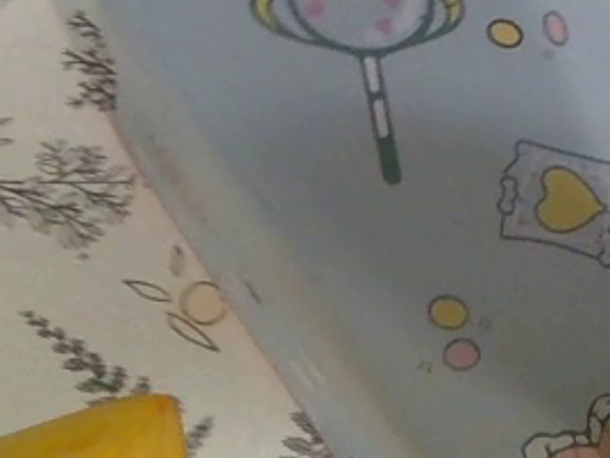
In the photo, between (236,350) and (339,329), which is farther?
(236,350)

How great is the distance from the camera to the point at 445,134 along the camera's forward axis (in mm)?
92

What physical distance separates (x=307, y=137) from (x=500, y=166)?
21 mm

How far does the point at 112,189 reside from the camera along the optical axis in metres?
0.157

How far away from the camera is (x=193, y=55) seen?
0.088 meters

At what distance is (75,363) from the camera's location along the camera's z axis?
0.153m

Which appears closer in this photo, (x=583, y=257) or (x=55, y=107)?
(x=583, y=257)

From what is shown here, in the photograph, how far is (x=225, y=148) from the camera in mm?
89

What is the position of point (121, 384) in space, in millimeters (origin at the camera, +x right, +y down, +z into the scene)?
(-30, 25, 154)

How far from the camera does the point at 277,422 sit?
0.158 m

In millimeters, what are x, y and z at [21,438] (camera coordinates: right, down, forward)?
(-26, 19, 88)

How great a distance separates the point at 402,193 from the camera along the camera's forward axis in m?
0.091

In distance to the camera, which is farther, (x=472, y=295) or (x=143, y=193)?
(x=143, y=193)

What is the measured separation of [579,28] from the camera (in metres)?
0.096

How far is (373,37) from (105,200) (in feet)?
0.258

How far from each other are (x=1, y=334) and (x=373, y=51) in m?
0.089

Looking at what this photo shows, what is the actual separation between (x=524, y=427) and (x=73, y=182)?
9.3 centimetres

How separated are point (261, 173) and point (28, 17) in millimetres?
87

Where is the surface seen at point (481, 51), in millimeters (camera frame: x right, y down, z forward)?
(19, -19, 93)

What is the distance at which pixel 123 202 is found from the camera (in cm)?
15.7

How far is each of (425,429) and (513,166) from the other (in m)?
0.028
